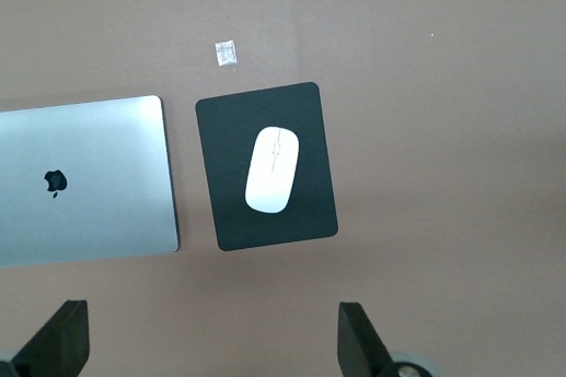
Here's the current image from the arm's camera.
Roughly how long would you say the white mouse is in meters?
0.116 m.
